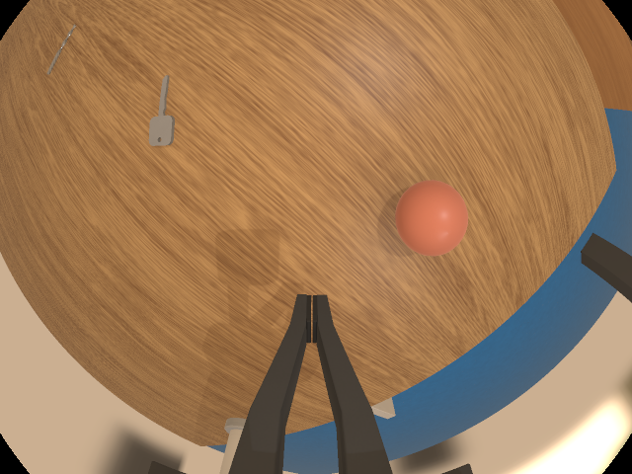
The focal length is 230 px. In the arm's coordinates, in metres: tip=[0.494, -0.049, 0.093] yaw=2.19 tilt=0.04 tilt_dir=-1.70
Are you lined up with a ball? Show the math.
Ball: pixel (432, 217)
Spot straight below the gripper: (314, 255)
Gap right in the picture ≈ 0.065 m
Gap up in the picture ≈ 0.048 m
Picture right, in the arm's axes = (cos(yaw), sin(yaw)) = (cos(2.19), sin(2.19)) = (-0.580, 0.814)
Picture up, in the arm's axes = (-sin(yaw), cos(yaw)) = (-0.814, -0.580)
Move = gap right × picture right + gap up × picture up = 0.065 × (-0.580, 0.814) + 0.048 × (-0.814, -0.580) = (-0.077, 0.025) m
Target = tip + move = (0.494, -0.049) + (-0.077, 0.025) = (0.417, -0.024) m
Length of the move = √((-0.077)² + 0.025²) = 0.081 m
Lined up (within 0.02 m)? 0.081 ≥ 0.02, so no
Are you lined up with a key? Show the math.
Key: pixel (162, 121)
Spot straight below the gripper: (314, 255)
Gap right in the picture ≈ -0.119 m
Gap up in the picture ≈ 0.109 m
Picture right, in the arm's axes = (cos(yaw), sin(yaw)) = (cos(2.19), sin(2.19)) = (-0.580, 0.814)
Picture up, in the arm's axes = (-sin(yaw), cos(yaw)) = (-0.814, -0.580)
Move = gap right × picture right + gap up × picture up = -0.119 × (-0.580, 0.814) + 0.109 × (-0.814, -0.580) = (-0.020, -0.160) m
Target = tip + move = (0.494, -0.049) + (-0.020, -0.160) = (0.474, -0.209) m
Length of the move = √((-0.020)² + (-0.160)²) = 0.161 m
Lined up (within 0.02 m)? 0.161 ≥ 0.02, so no
